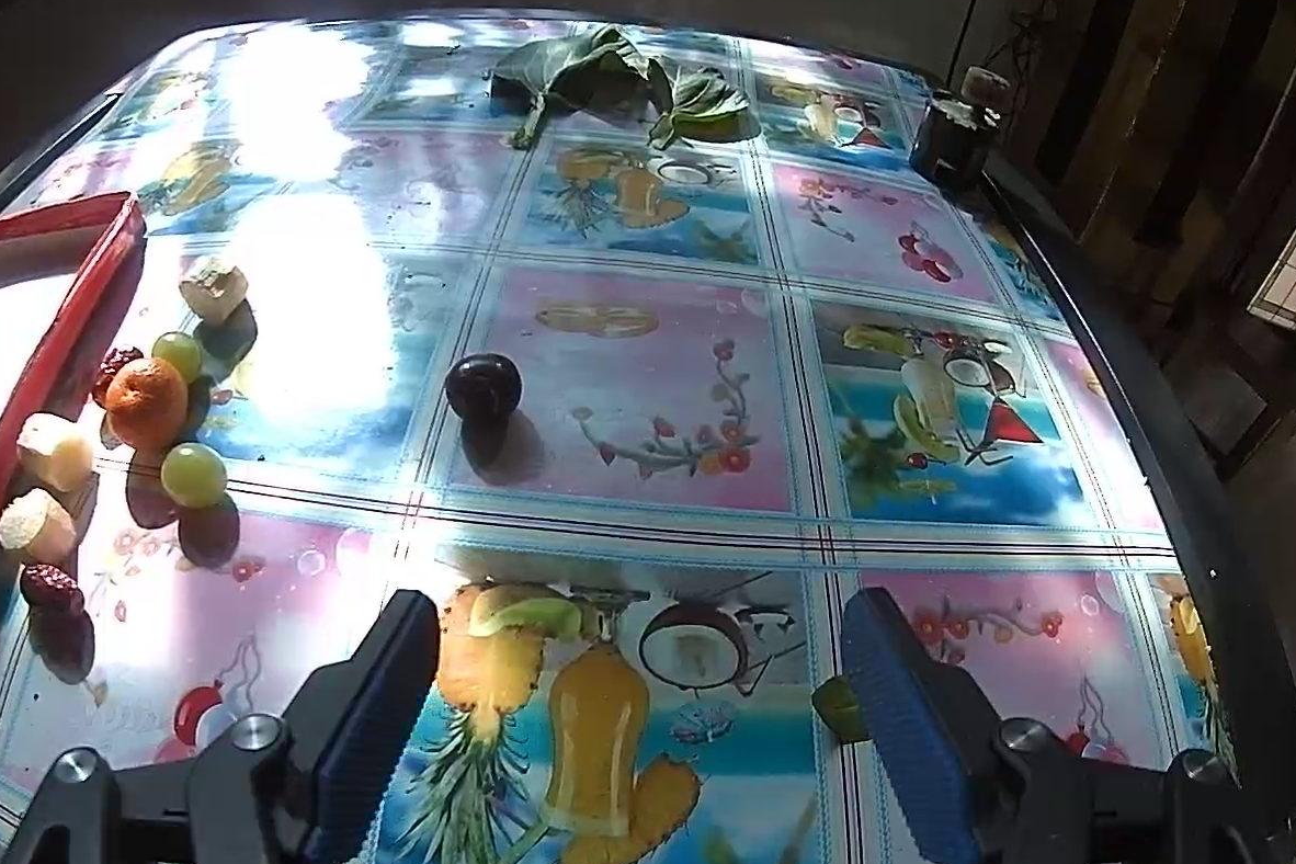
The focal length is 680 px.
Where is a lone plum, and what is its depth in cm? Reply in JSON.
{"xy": [484, 387], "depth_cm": 23.7}
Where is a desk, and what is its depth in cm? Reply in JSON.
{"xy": [646, 418], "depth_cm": 26.0}
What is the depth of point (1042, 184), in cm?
124.2
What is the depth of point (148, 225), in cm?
32.1
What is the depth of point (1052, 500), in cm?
25.1
